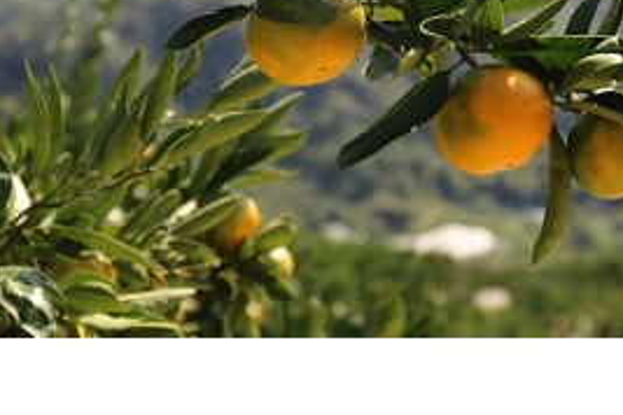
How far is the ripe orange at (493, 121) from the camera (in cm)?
53.3
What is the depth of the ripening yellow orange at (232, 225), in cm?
106.4
